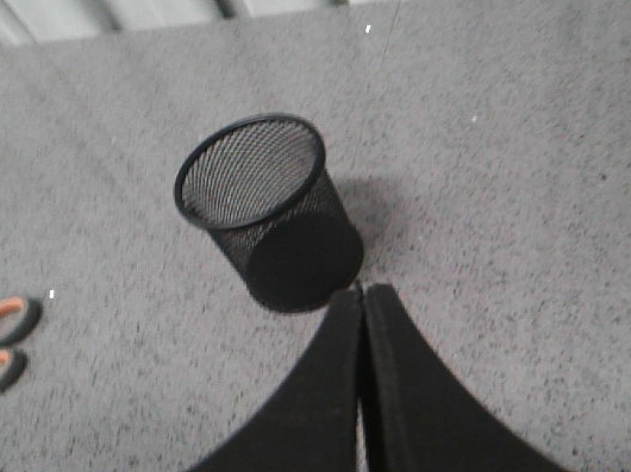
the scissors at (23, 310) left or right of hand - left
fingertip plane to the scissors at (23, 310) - 26.4 centimetres
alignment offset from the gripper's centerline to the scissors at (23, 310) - left: 24.3 centimetres and down: 16.8 centimetres
